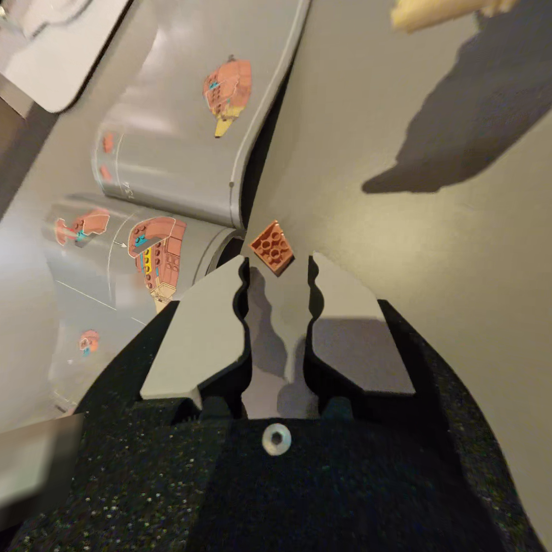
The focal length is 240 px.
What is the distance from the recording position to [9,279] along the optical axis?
0.776 feet

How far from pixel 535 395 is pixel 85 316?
10.88 inches

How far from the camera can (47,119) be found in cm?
23.9

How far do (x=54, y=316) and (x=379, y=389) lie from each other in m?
0.27

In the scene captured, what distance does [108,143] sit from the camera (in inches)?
6.82

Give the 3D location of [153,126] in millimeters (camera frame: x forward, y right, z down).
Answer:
(167, -85, -104)

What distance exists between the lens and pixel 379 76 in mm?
144

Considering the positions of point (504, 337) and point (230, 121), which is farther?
point (230, 121)

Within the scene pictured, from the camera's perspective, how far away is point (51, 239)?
166 mm

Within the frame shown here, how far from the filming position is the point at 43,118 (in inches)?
9.51

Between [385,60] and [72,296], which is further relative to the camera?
[72,296]

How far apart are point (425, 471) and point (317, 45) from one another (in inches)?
8.67

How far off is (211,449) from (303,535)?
2.1 cm

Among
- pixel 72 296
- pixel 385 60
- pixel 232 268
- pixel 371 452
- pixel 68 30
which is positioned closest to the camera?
pixel 371 452

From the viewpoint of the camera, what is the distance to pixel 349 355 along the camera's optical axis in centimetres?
7.2

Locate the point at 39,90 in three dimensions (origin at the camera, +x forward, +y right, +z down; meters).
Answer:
(0.241, -0.235, -0.184)

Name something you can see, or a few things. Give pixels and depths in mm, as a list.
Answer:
- white tray (48, 50): 242 mm
- grey table (396, 267): 133 mm
- small brown brick (271, 247): 147 mm
- open instruction booklet (178, 112): 166 mm

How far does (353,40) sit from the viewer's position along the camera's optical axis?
0.494 feet
